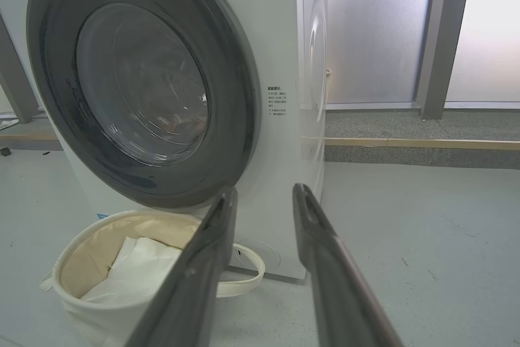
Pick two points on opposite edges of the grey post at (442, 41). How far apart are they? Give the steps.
True size ≈ 12.2 cm
Edges: (425, 39), (456, 44)
Apparent size = √((456 − 425)² + (44 − 39)²) = 31 px
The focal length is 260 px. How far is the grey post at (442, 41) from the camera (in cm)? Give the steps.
Distance = focal length × true size ÷ apparent size = 260 × 12.2 ÷ 31 = 102.3 cm
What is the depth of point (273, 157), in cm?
48.3
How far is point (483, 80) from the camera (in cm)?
115.4
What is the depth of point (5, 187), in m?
1.31
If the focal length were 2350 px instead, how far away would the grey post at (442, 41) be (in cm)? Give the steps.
Distance = focal length × true size ÷ apparent size = 2350 × 12.2 ÷ 31 = 924.8 cm
